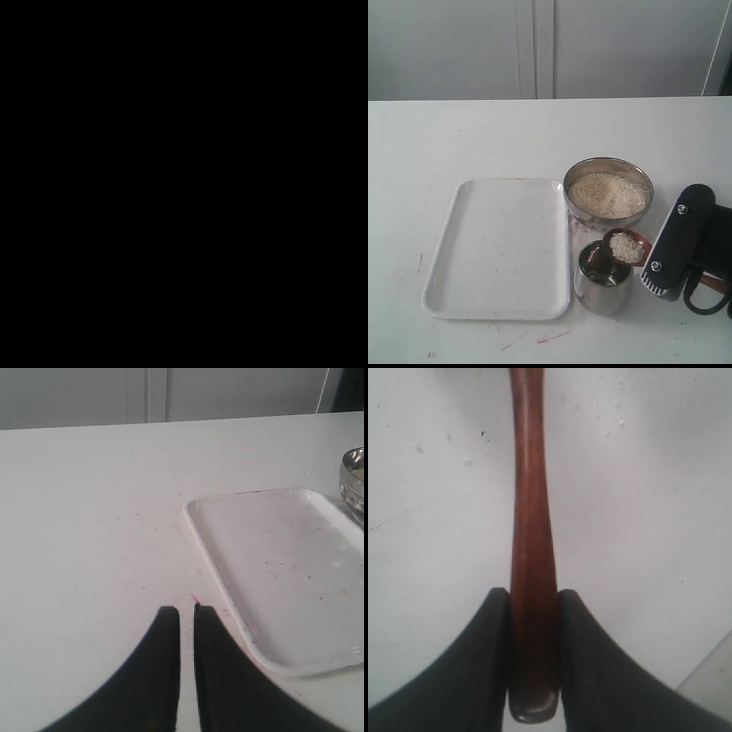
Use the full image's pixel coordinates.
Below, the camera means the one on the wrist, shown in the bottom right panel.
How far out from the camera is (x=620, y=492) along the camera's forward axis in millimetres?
329

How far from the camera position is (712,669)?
483 mm

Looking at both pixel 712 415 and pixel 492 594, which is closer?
pixel 492 594

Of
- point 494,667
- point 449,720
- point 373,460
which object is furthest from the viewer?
point 373,460

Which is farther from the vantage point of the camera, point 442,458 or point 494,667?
point 442,458

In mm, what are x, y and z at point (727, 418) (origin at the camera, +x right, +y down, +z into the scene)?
(172, -128, 369)

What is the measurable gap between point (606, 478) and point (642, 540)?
3.03 inches

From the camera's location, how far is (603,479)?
0.315 metres

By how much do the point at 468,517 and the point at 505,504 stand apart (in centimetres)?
3.0

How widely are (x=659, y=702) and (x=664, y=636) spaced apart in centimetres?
37.2

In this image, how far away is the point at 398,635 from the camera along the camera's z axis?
0.870ft

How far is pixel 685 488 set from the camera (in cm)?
36.7

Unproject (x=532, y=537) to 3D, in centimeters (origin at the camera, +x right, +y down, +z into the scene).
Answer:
(-0.5, -0.4, 10.6)

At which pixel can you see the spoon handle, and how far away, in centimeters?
[532, 520], 10.7 centimeters

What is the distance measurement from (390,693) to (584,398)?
0.863 ft

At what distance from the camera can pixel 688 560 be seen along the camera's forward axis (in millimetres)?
400

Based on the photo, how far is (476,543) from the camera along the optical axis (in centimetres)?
27.3

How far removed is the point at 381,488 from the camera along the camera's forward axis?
231 mm
